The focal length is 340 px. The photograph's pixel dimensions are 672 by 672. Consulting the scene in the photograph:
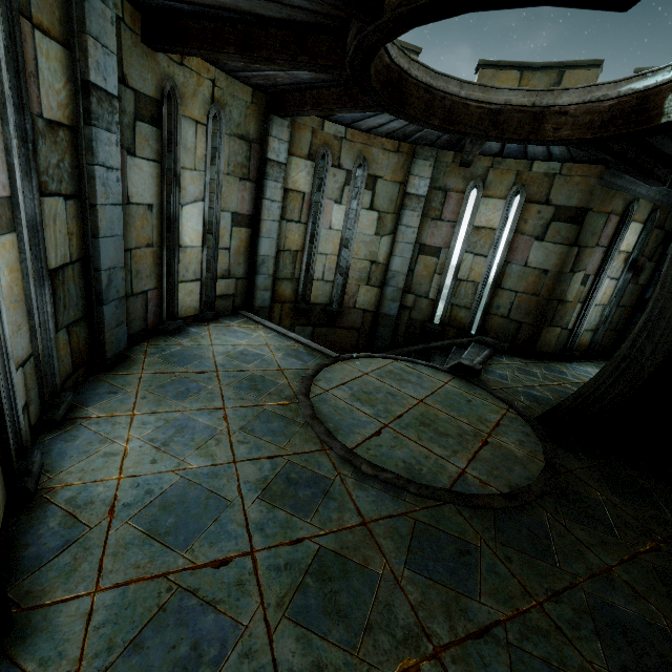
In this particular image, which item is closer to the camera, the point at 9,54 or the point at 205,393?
the point at 9,54

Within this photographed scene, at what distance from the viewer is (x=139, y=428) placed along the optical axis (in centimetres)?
342

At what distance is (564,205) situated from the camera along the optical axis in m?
6.96

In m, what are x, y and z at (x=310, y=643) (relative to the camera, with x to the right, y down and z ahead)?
(-0.15, 1.81, 1.98)

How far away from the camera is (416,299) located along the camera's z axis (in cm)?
876

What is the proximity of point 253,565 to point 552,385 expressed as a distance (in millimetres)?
6447

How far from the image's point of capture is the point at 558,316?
25.2ft

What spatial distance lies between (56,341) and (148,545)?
2194 mm

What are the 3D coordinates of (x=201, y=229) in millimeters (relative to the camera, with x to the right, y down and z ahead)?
(-2358, -1862, 5871)

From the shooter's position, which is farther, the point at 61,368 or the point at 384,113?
the point at 384,113

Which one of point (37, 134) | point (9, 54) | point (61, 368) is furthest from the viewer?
point (61, 368)

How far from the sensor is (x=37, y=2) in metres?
2.66

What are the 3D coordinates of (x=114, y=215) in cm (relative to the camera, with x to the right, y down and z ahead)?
(-258, -141, 393)

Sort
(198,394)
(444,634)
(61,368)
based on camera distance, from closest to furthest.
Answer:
(444,634) < (61,368) < (198,394)

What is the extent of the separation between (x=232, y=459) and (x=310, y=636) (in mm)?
1622

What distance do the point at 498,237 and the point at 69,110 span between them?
7.72m

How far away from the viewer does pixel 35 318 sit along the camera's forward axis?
2840mm

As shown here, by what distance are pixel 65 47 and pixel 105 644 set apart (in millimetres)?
4593

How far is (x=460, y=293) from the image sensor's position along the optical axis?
27.5ft

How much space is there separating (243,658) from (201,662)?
221 mm

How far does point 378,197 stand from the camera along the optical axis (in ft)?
26.1

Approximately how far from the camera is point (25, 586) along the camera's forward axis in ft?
6.55
